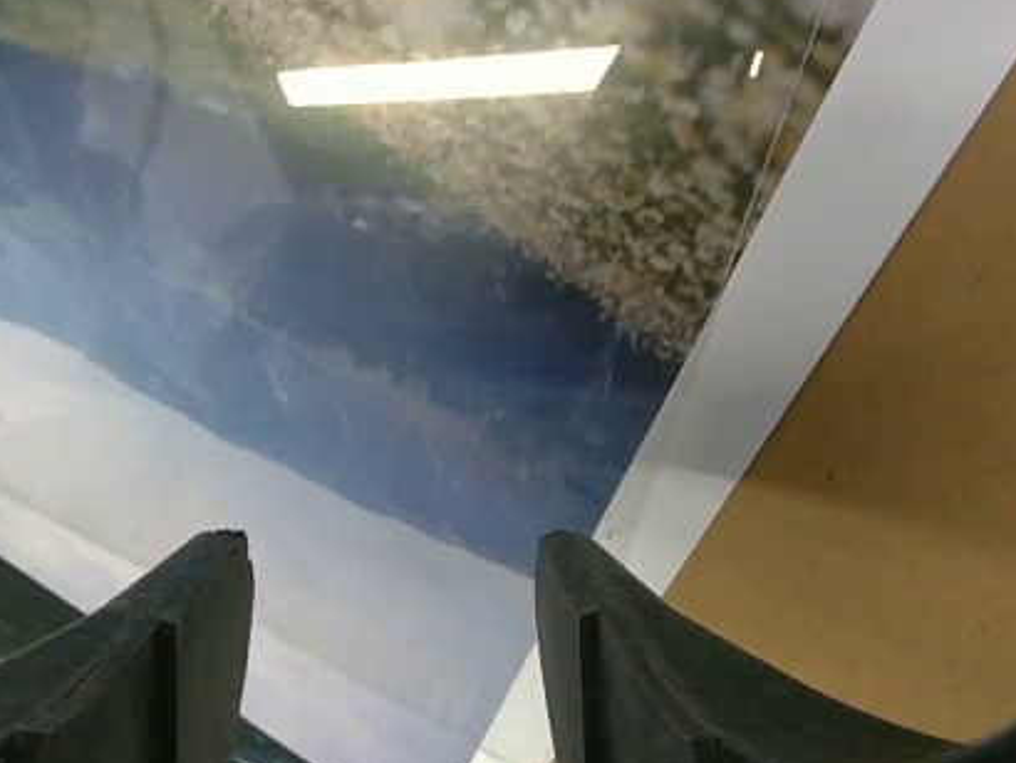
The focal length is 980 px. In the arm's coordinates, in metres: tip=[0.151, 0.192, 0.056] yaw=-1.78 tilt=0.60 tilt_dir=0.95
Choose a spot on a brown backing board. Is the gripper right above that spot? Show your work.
Brown backing board: pixel (967, 538)
Spot straight below the gripper: (517, 419)
Gap right in the picture ~ 0.075 m
Gap up in the picture ~ 0.005 m (measured in the arm's xy plane; from this camera angle, the point appears below the landing spot)
Picture right, in the arm's axes = (cos(yaw), sin(yaw)) = (cos(-1.78), sin(-1.78)) = (-0.208, -0.978)
Picture up, in the arm's axes = (-sin(yaw), cos(yaw)) = (0.978, -0.208)
Move = gap right * picture right + gap up * picture up = 0.075 * (-0.208, -0.978) + 0.005 * (0.978, -0.208) = (-0.011, -0.074) m
Goal = tip + move = (0.151, 0.192) + (-0.011, -0.074) = (0.140, 0.118) m
Length of the move = sqrt((-0.011)**2 + (-0.074)**2) = 0.075 m
Lined up (within 0.02 m)? 0.075 >= 0.02, so no
